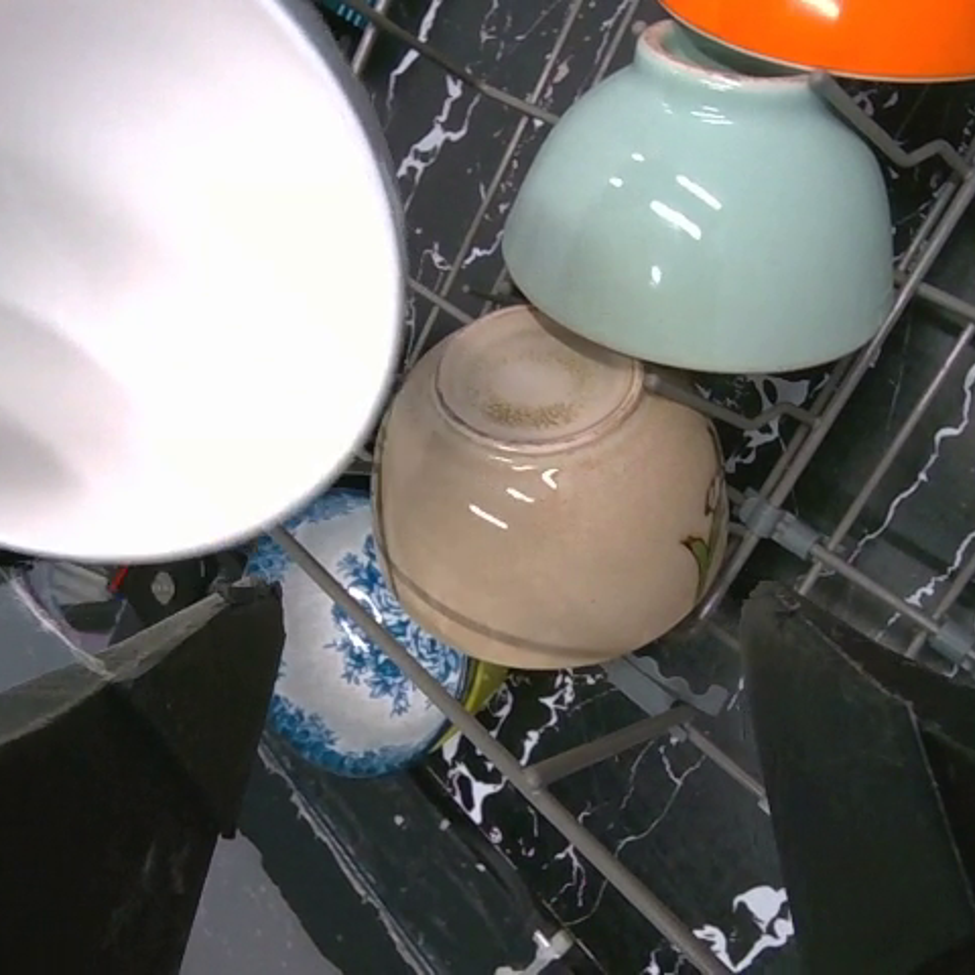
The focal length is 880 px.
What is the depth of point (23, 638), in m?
0.640
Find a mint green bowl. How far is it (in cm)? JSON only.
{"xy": [697, 234], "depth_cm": 22.4}
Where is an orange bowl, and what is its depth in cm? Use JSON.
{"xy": [858, 39], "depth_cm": 21.1}
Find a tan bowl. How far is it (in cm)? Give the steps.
Position in the image: (547, 482)
Opposite edges: (469, 653), (620, 356)
Size in pixels = sqrt((620 - 469)**2 + (653 - 356)**2) = 333 px
True size ~ 9.4 cm
Distance = focal length * true size / size in pixels = 880 * 9.4 / 333 = 24.8 cm
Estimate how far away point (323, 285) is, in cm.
14.8
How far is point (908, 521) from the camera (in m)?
0.312
